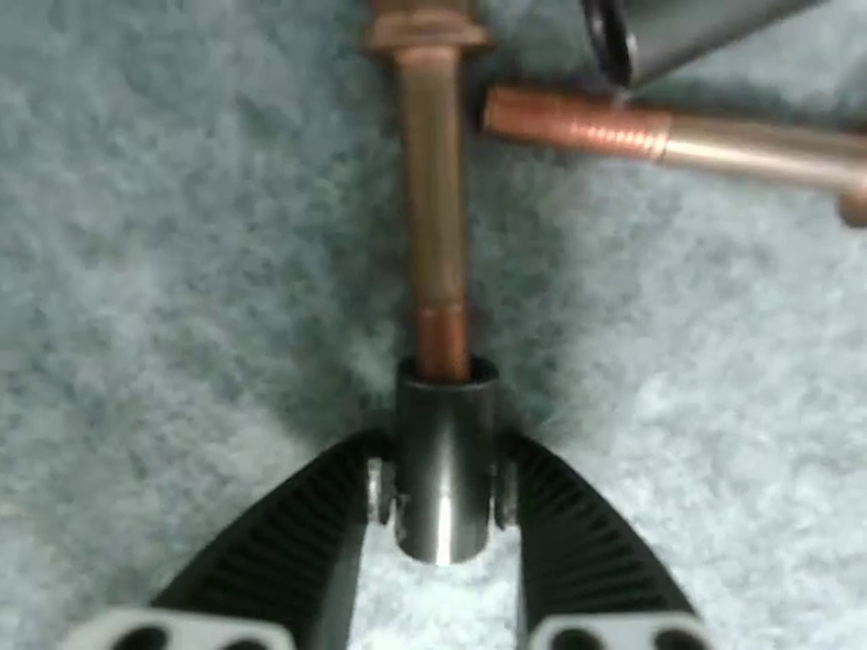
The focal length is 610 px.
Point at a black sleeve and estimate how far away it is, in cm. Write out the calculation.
Pixel: (446, 408)
Edge pixels: (396, 461), (496, 461)
Span in pixels = 496 - 396 = 100 px
Real span ≈ 1.8 cm
Distance from the camera = focal length · real span / span in pixels = 610 · 1.8 / 100 = 11.0 cm
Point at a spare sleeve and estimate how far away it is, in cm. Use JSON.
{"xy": [678, 27], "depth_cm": 8.9}
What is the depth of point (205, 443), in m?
0.133
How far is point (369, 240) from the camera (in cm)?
12.0
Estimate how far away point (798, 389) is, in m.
0.128
